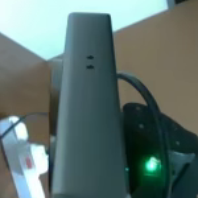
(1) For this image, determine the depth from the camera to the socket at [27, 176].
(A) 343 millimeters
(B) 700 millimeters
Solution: B
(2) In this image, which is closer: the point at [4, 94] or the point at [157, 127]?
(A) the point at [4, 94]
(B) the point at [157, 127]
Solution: B
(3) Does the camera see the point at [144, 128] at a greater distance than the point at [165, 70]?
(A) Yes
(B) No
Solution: B
